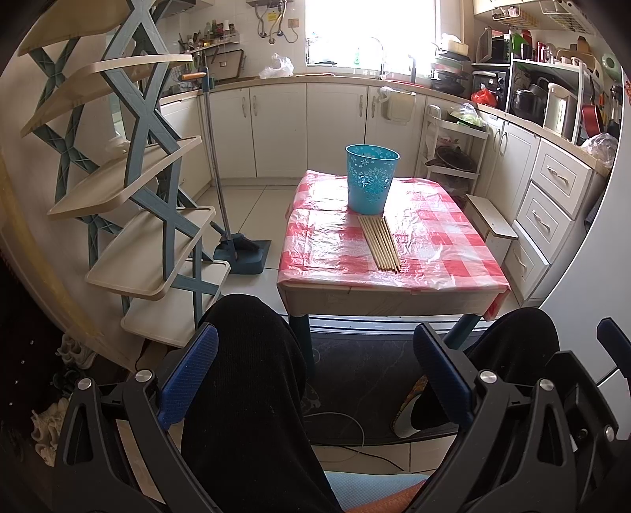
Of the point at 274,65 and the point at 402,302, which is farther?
the point at 274,65

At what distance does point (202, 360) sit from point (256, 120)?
163.1cm

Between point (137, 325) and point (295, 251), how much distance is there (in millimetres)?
420

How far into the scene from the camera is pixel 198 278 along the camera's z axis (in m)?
0.436

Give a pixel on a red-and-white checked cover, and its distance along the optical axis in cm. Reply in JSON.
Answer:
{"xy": [434, 252], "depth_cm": 49.8}

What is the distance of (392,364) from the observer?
0.718 metres

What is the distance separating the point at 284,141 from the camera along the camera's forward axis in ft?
4.842

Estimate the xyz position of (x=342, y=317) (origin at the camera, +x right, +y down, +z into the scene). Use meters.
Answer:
(0.104, 0.226, 0.866)

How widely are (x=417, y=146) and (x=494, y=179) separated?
56.2 cm

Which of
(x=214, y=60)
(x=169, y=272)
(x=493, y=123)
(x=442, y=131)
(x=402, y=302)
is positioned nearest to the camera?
(x=169, y=272)

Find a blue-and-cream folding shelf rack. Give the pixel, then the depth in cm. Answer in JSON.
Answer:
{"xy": [130, 189], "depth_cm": 22.3}

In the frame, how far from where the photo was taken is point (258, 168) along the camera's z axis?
1.623 m

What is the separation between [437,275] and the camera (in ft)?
1.444

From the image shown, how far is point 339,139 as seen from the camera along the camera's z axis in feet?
4.708

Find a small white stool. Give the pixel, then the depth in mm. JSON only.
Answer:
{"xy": [493, 224], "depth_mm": 918}

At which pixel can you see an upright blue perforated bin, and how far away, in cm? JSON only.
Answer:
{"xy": [372, 178], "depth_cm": 54.1}

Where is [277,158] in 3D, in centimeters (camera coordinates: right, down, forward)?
(-25.4, -67.3, 156.8)

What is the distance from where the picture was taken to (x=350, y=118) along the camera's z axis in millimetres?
1329

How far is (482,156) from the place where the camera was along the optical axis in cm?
113.9

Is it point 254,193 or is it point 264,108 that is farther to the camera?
point 254,193

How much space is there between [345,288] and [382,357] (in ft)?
1.501
